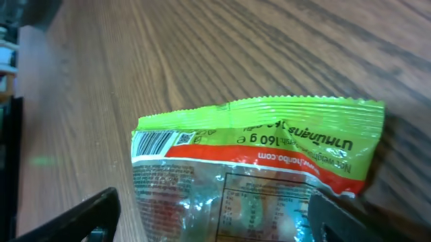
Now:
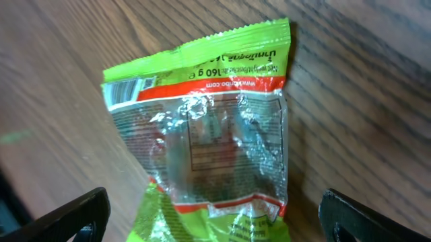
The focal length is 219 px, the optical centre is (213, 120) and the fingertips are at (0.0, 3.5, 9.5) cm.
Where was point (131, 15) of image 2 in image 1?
[169, 73]
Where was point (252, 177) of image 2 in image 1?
out of view
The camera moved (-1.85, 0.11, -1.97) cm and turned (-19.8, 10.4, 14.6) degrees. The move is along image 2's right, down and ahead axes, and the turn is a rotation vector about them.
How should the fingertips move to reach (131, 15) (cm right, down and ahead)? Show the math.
Same point in image 1: (169, 73)
Lens distortion: small
Without the rotation = (169, 73) rotated by (19.8, -10.4, -14.6) degrees = (92, 0)
Parallax in x = 92 - 131 = -39 px
Pixels from centre = 92 - 213 = -121 px
Depth = (focal length · move right - pixels from centre · move ahead) / parallax = (219 · (-1.85) - (-121) · (-1.97)) / (-39) = (-405.15 - 238.37) / (-39) = -643.52 / (-39) = 16.5 cm
Right of the camera = (x - centre x) · depth / focal length = (131 - 213) · 16.5 / 219 = -6.2 cm
Down from the camera = (y - centre y) · depth / focal length = (15 - 120) · 16.5 / 219 = -7.9 cm
Offset = (right, down, depth) - fingertips = (-6.2, -7.9, 16.5) - (0.0, 3.5, 9.5) = (-6.2, -11.4, 7.0) cm
If I closed now, would that point be between the fingertips? no
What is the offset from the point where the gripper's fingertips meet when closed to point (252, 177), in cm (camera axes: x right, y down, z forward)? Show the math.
Same point in image 1: out of view, so can't triangulate
Estimated depth ≈ 13.2 cm
Right of the camera = (x - centre x) · depth / focal length = (252 - 213) · 13.2 / 219 = 2.4 cm
Down from the camera = (y - centre y) · depth / focal length = (177 - 120) · 13.2 / 219 = 3.4 cm
Offset = (right, down, depth) - fingertips = (2.4, 3.4, 13.2) - (0.0, 3.5, 9.5) = (2.4, -0.1, 3.7) cm
If I closed now, would that point be between the fingertips? no
